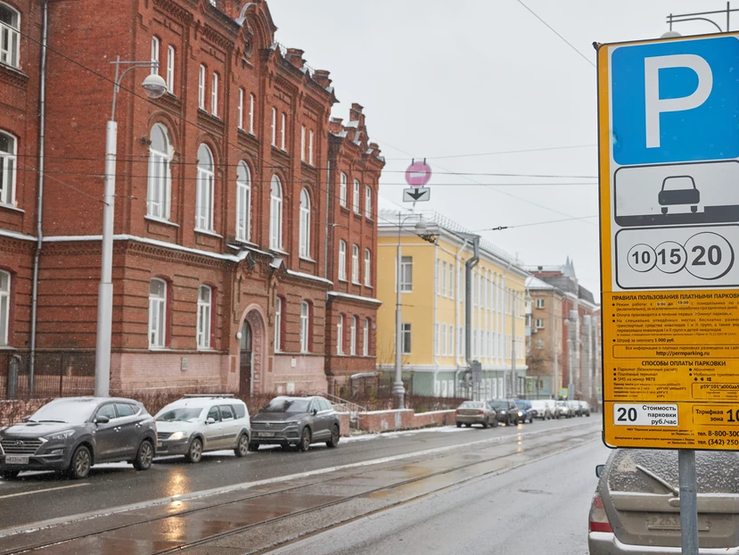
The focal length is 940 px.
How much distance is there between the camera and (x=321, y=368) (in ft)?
154

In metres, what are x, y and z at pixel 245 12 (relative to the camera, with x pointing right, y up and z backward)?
(-5.07, 10.86, -38.52)

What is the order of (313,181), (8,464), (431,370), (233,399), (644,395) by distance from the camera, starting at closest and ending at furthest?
(644,395) → (8,464) → (233,399) → (313,181) → (431,370)

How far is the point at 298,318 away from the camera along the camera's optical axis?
4434cm

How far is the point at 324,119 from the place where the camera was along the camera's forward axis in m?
47.7

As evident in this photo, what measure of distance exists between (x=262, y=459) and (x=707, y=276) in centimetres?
2105

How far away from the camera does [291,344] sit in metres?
43.5

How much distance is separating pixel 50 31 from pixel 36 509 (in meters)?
22.3

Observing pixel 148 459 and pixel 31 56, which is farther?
pixel 31 56

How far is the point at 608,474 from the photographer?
27.4 ft

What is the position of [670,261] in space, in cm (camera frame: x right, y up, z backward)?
(136, 7, -421)

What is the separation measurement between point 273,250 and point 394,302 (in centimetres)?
2576

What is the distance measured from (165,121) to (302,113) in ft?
42.1

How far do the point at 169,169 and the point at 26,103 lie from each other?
17.5 ft

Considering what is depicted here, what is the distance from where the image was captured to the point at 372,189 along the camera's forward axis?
56334 millimetres

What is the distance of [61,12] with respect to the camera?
104ft

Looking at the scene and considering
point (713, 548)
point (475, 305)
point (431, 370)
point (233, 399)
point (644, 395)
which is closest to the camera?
point (644, 395)

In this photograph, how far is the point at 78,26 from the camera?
3158cm

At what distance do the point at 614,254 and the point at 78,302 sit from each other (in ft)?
94.7

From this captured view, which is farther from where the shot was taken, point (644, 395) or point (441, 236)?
point (441, 236)

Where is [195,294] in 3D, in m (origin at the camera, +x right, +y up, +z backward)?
(-6.42, -0.64, -34.78)

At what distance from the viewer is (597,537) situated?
26.4ft

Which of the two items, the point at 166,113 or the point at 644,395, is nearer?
the point at 644,395
